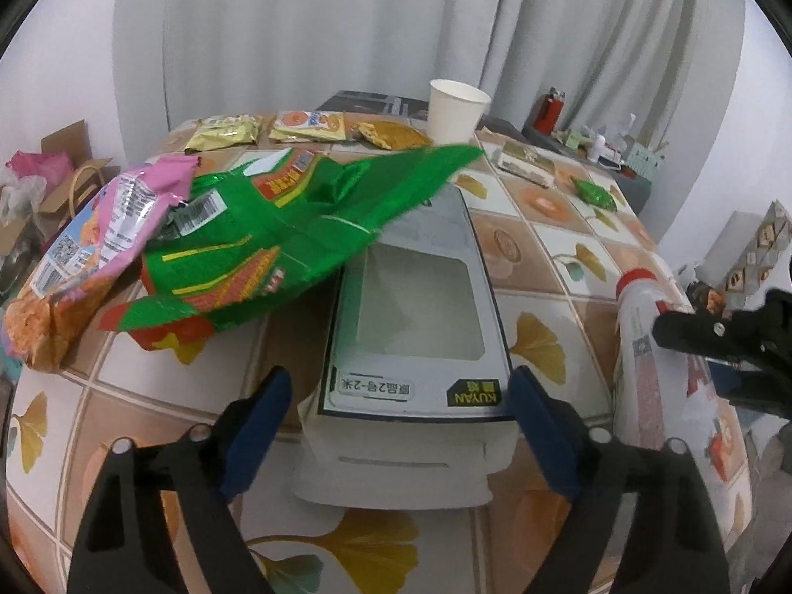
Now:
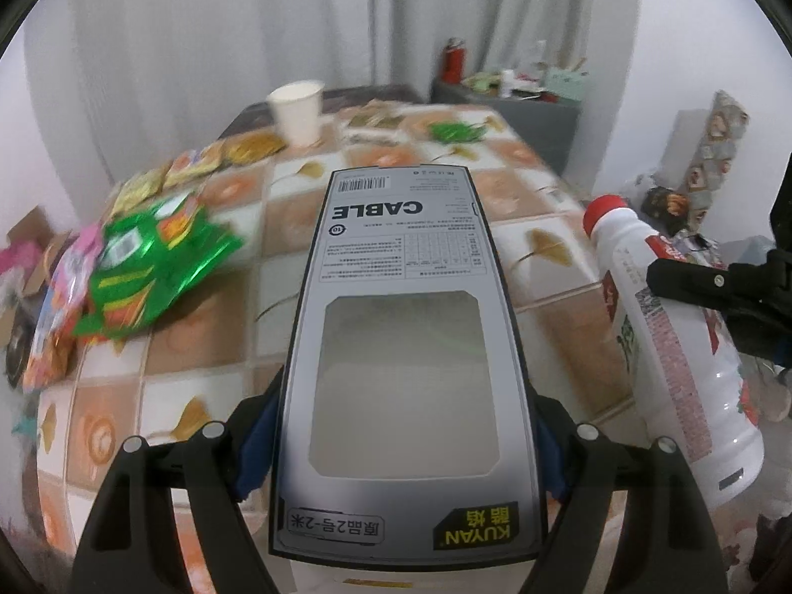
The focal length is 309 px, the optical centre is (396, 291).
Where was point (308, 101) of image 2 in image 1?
[476, 108]
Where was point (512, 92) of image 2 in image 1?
[599, 158]
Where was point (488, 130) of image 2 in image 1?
[615, 201]
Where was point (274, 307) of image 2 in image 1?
hidden
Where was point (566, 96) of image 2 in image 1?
[642, 175]
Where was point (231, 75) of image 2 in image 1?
[329, 54]
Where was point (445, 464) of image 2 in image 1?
moved
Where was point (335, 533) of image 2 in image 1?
on the gripper
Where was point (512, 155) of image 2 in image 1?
[639, 234]
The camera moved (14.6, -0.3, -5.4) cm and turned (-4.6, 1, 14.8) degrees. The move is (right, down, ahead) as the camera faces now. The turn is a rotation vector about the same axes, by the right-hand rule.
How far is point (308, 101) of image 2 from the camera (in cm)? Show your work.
In image 1: (476, 108)
Lens distortion: too large to triangulate
Depth by eye ≈ 34.6 cm
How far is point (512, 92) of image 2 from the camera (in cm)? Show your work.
In image 1: (599, 158)
Lens distortion: too large to triangulate
Depth by eye ≈ 88.8 cm
